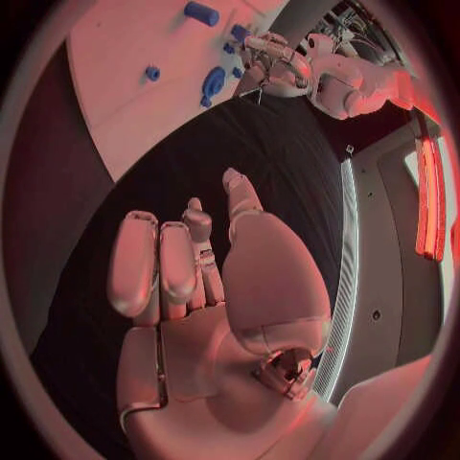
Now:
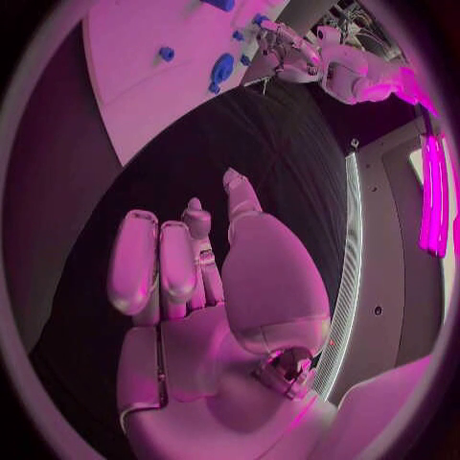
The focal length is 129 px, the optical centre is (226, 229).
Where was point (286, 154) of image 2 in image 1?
[280, 163]
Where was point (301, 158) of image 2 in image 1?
[296, 166]
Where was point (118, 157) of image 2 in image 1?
[110, 175]
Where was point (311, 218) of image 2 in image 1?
[307, 226]
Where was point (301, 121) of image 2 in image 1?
[295, 129]
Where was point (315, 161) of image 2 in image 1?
[310, 168]
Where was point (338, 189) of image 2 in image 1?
[334, 195]
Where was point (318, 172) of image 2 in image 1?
[313, 180]
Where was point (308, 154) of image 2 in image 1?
[302, 162]
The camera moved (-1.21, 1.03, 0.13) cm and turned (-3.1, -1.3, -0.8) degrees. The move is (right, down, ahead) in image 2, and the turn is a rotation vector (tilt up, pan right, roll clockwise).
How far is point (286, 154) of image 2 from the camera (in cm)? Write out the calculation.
Same point in image 1: (280, 163)
Lens distortion: too large to triangulate
Estimated depth ≈ 93.7 cm
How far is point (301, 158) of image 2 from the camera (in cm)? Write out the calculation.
Same point in image 1: (296, 166)
Lens distortion: too large to triangulate
Estimated depth ≈ 105.1 cm
